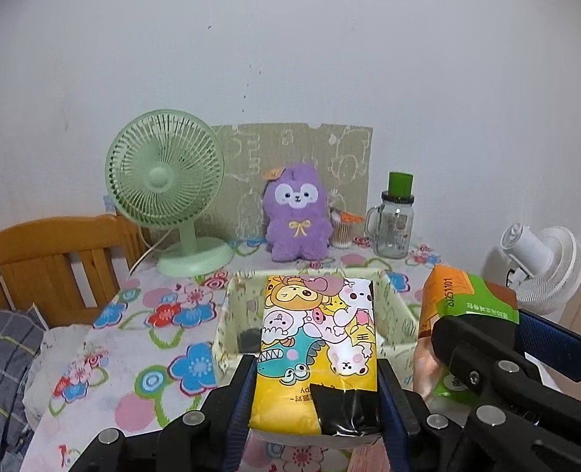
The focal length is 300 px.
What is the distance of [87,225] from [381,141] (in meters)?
0.775

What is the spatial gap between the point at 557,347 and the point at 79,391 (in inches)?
18.54

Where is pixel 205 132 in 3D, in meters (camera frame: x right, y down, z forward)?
(-0.140, -0.174, 0.451)

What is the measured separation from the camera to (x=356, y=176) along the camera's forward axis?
0.704 meters

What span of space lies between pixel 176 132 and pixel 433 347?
460 millimetres

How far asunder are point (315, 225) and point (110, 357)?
45.2cm

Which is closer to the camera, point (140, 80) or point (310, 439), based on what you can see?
point (310, 439)

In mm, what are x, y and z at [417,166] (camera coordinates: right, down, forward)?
(321, -190, 699)

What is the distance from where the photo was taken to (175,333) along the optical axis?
1.295 feet

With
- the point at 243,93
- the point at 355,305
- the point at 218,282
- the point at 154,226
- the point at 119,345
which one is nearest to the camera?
the point at 355,305

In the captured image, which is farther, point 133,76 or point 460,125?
point 460,125

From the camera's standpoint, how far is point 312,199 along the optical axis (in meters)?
0.620

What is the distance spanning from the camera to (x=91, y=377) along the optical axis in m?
0.302

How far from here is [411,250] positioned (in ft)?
2.188

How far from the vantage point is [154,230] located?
2.328 ft

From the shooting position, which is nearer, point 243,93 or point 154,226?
point 154,226

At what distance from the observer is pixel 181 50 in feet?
1.839

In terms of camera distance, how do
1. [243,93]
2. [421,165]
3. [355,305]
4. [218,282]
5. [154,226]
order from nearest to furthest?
[355,305], [154,226], [218,282], [243,93], [421,165]

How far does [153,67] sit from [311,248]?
1.886ft

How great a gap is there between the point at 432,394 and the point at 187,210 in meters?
0.479

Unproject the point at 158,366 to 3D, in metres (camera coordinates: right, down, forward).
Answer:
(-0.177, 0.163, 0.332)

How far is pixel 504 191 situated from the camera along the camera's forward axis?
0.727 metres

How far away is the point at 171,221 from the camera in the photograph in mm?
504
